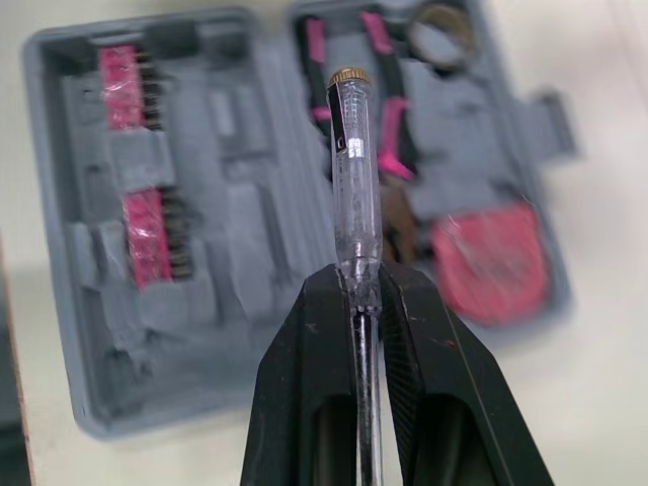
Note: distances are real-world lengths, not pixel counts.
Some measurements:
Distance between pixel (x=78, y=369) and pixel (x=470, y=139) please They're about 22.5 centimeters apart.
farther from camera: pixel (x=129, y=206) or pixel (x=470, y=139)? Pixel (x=470, y=139) lies farther out.
Is pixel (x=78, y=369) more than 39 centimeters from where the picture was taken? Write 1 for yes and 0 for no. 0
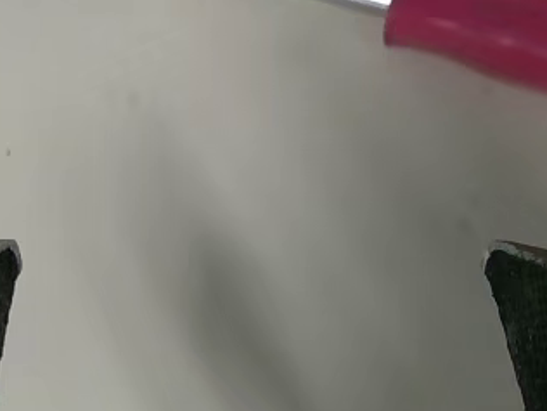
Distance between the pink-handled nut driver at pixel (x=468, y=6) and pixel (x=225, y=129) please They're about 6.5 centimeters apart.
Is pixel (x=288, y=247) more than 40 centimeters from where the picture was taken? Write 1 for yes and 0 for no. 0
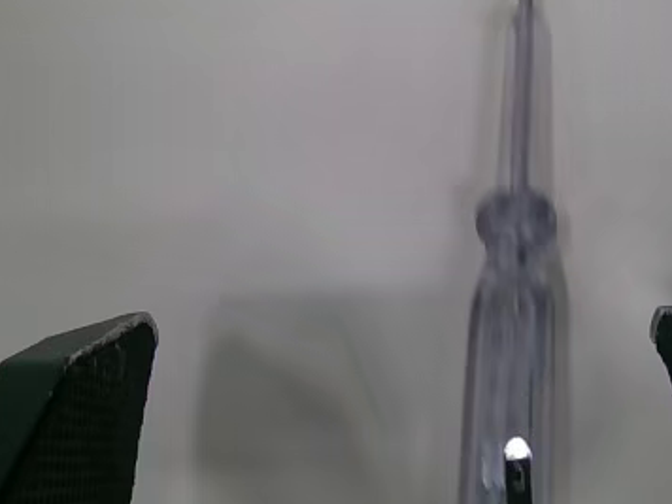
Distance between pixel (x=378, y=327) and pixel (x=431, y=153) please They're about 3.4 centimeters apart.
Is pixel (x=431, y=153) more than 30 centimeters from where the picture was taken? Write 1 for yes and 0 for no. 0
